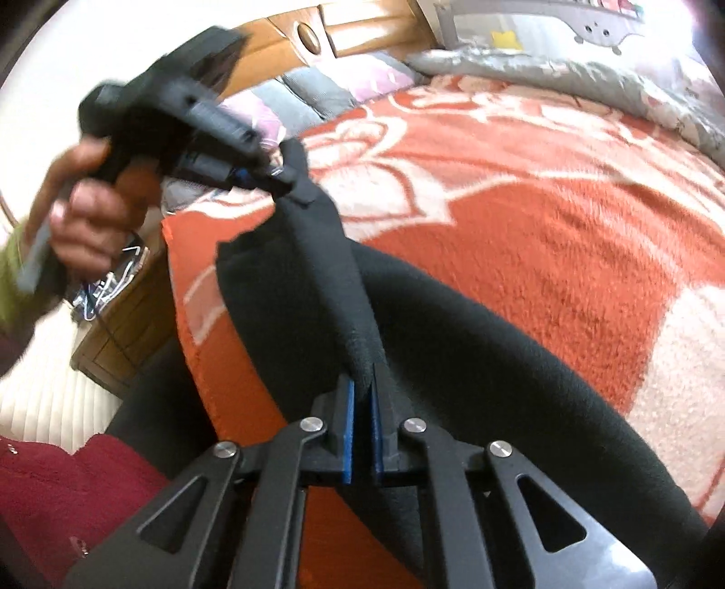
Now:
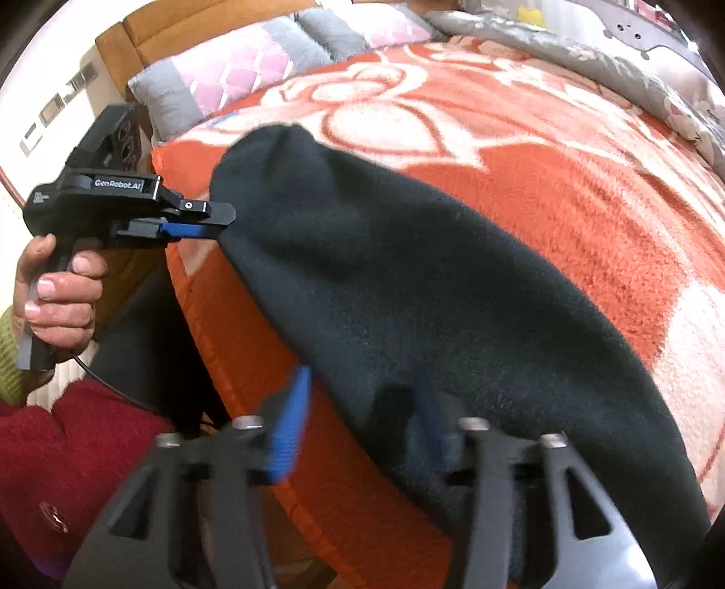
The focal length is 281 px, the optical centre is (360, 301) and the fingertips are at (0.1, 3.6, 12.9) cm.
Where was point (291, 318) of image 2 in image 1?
[281, 390]
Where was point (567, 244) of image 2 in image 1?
[532, 288]
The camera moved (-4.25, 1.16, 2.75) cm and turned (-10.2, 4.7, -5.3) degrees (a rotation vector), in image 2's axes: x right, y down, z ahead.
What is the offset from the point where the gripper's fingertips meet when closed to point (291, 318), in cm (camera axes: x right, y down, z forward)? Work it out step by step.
In image 1: (281, 390)
Lens distortion: too large to triangulate
Depth ~ 16.8 cm
Right of the camera ~ -4.3 cm
Down from the camera ~ 1.1 cm
From the fingertips = (right, down, depth) - fingertips = (-4.3, 1.1, 16.8) - (0.1, 3.6, 12.9) = (-4.4, -2.5, 3.9) cm
Between the fingers? no
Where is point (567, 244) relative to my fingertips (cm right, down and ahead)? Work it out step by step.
In image 1: (532, 288)
Lens distortion: too large to triangulate
Depth ~ 18.1 cm
Right of the camera ~ 16.9 cm
Down from the camera ~ -4.6 cm
From the fingertips = (right, down, depth) - fingertips = (16.9, -4.6, 18.1) - (0.1, 3.6, 12.9) = (16.8, -8.2, 5.2) cm
Between the fingers? no
